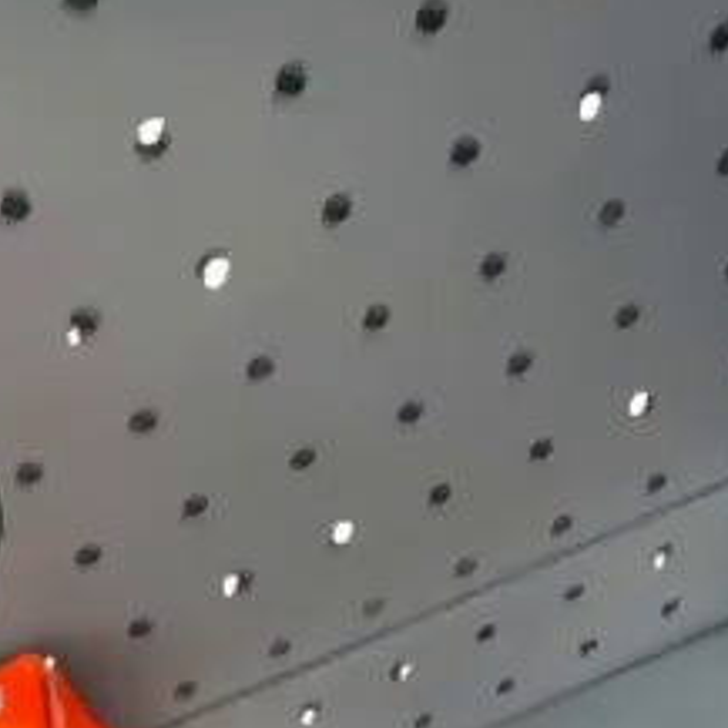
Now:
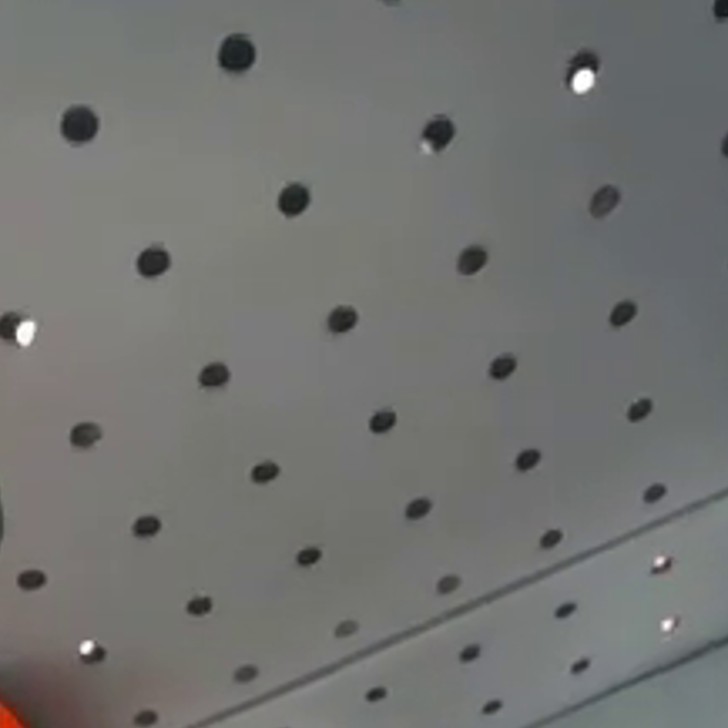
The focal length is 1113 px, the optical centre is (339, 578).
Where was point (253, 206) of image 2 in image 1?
[301, 214]
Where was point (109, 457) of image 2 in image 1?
[162, 442]
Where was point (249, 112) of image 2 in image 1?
[301, 128]
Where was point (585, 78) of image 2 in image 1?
[593, 103]
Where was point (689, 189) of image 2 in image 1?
[687, 203]
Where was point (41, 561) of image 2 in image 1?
[98, 538]
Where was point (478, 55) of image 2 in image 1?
[500, 82]
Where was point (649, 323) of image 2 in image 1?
[651, 325]
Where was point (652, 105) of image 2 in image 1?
[658, 129]
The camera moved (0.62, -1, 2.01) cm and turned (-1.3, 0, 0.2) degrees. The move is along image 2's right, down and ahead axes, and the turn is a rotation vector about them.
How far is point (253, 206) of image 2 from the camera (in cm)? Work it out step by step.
In image 1: (301, 214)
Lens distortion: small
Corrected for the turn = (301, 214) rotated by (1.3, 0, -0.2) degrees = (299, 186)
Parallax in x = 299 - 253 = 46 px
Pixels from centre = 299 - 339 = -40 px
Depth = (focal length * move right - pixels from centre * move ahead) / parallax = (1113 * 0.62 - (-40) * 2.01) / 46 = (690.06 - (-80.4)) / 46 = 770.46 / 46 = 16.7 cm
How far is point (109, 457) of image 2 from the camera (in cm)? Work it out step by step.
In image 1: (162, 442)
Lens distortion: small
Corrected for the turn = (162, 442) rotated by (1.3, 0, -0.2) degrees = (161, 417)
Parallax in x = 161 - 109 = 52 px
Pixels from centre = 161 - 339 = -178 px
Depth = (focal length * move right - pixels from centre * move ahead) / parallax = (1113 * 0.62 - (-178) * 2.01) / 52 = (690.06 - (-357.78)) / 52 = 1047.84 / 52 = 20.2 cm
